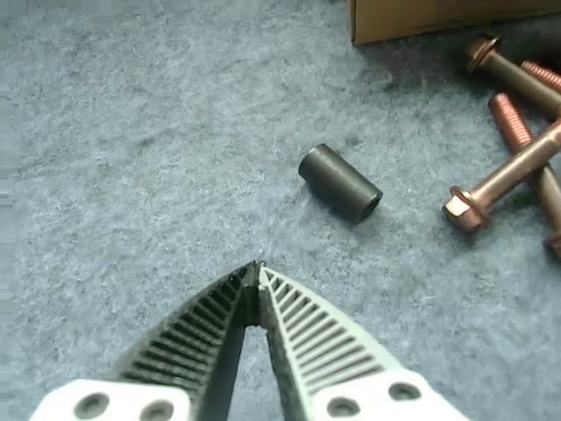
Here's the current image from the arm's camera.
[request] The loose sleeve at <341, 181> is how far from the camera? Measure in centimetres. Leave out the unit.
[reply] 16.2
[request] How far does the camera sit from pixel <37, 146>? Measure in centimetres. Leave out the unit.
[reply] 21.5
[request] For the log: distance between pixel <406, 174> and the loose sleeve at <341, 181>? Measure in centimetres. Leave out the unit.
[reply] 3.3
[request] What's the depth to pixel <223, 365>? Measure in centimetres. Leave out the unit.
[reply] 9.4
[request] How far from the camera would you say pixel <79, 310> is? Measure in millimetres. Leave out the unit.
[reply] 180
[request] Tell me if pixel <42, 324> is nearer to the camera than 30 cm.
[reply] yep
